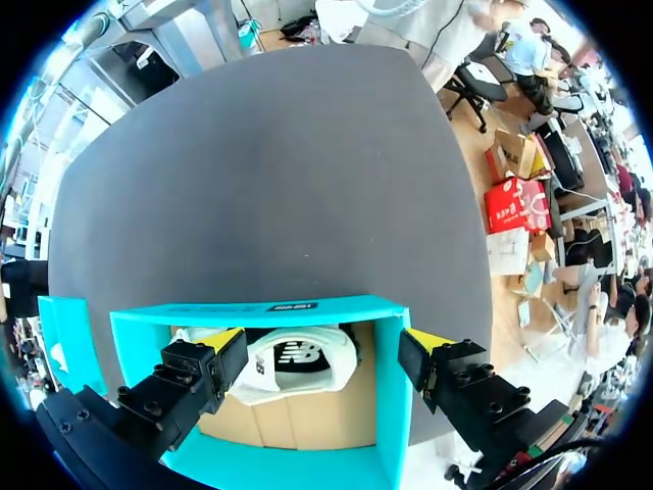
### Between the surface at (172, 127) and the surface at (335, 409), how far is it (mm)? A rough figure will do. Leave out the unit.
689

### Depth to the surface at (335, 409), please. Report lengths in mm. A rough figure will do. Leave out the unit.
284

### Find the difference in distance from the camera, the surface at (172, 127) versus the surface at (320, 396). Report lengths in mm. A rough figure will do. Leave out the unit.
77

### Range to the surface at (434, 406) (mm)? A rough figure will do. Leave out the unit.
61

